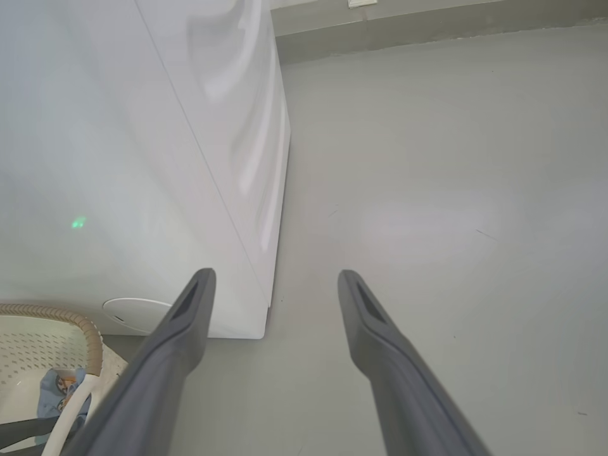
[INFO] the basket at column 20, row 311 observed depth: 28.1 centimeters
[INFO] real distance the basket at column 20, row 311 to the washing machine at column 115, row 159: 26.2 centimeters
[INFO] viewer distance to the washing machine at column 115, row 159: 15.7 centimeters
[INFO] which nearer the round white cap at column 133, row 313 vs pixel column 486, row 208: the round white cap at column 133, row 313
[INFO] the round white cap at column 133, row 313 → pixel column 334, row 418 length: 24.0 centimeters
[INFO] pixel column 524, row 204 camera distance: 48.1 centimeters
